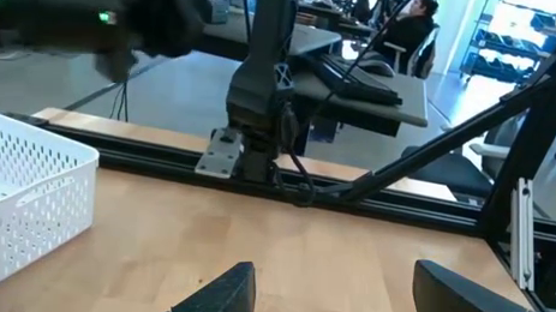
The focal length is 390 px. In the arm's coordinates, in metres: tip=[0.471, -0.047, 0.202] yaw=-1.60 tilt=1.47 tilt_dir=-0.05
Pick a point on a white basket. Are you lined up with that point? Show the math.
White basket: pixel (27, 168)
Spot straight below the gripper: below the image
Offset right in the image ≈ -0.287 m
Offset up in the image ≈ 0.310 m
Image right, in the arm's axes = (cos(yaw), sin(yaw)) = (cos(-1.60), sin(-1.60)) = (-0.029, -1.000)
Image up, in the arm's axes = (-sin(yaw), cos(yaw)) = (1.000, -0.029)
Move = offset right × image right + offset up × image up = -0.287 × (-0.029, -1.000) + 0.310 × (1.000, -0.029) = (0.318, 0.278) m
Target = tip + move = (0.471, -0.047) + (0.318, 0.278) = (0.789, 0.231) m
Distance to move = √(0.318² + 0.278²) = 0.422 m
Lined up (within 0.02 m)? 0.422 ≥ 0.02, so no
